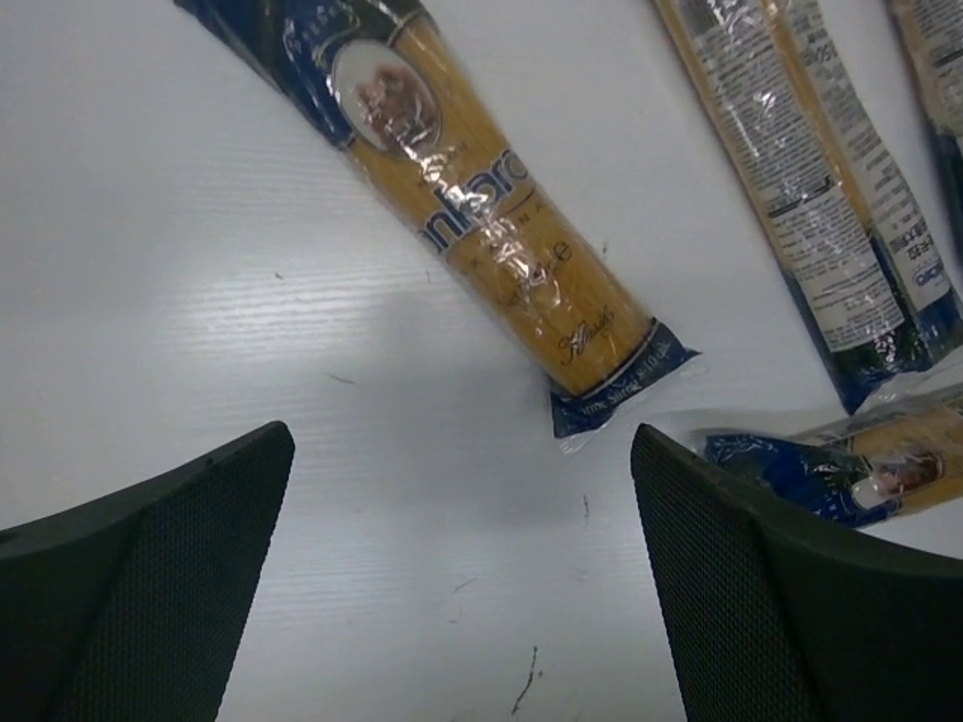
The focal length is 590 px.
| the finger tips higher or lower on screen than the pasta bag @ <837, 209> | lower |
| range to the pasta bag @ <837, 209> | 29.4 centimetres |
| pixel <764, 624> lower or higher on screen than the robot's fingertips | lower |
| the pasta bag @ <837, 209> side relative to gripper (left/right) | right |
